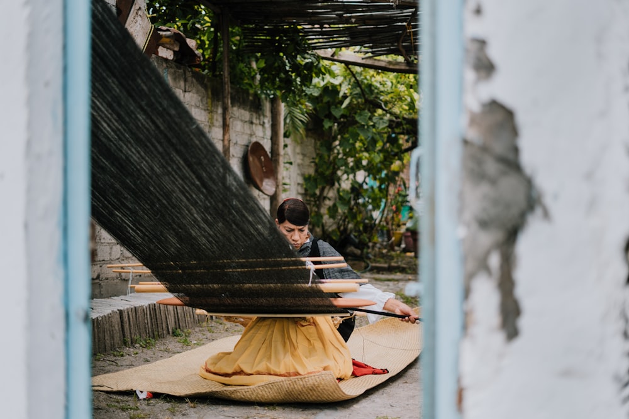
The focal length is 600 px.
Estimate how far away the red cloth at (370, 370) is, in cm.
307.2
